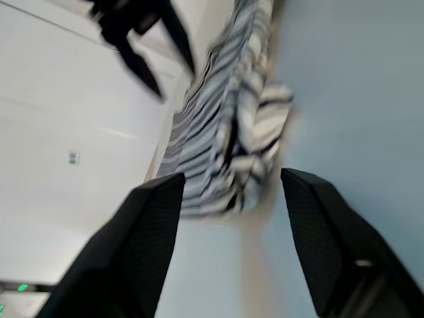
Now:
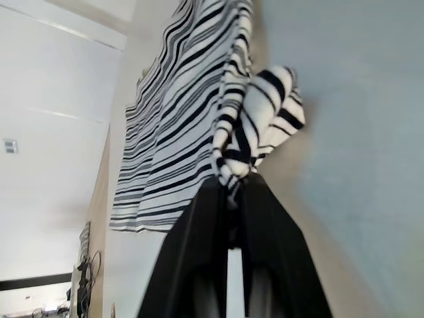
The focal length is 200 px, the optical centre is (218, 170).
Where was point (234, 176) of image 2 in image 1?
moved
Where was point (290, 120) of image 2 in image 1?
moved
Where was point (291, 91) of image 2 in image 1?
moved
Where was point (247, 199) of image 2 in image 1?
on the gripper
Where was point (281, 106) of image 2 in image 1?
moved
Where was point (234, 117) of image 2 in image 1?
moved
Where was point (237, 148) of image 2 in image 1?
moved
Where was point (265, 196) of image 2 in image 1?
on the gripper
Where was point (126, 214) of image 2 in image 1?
hidden
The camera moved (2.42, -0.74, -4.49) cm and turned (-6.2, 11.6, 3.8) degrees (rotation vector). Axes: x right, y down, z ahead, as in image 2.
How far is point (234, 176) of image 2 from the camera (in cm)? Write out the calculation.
Same point in image 1: it moved, so can't triangulate
Depth by eye ≈ 7.6 cm
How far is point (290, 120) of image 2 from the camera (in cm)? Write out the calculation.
Same point in image 1: it moved, so can't triangulate
Depth by eye ≈ 9.1 cm
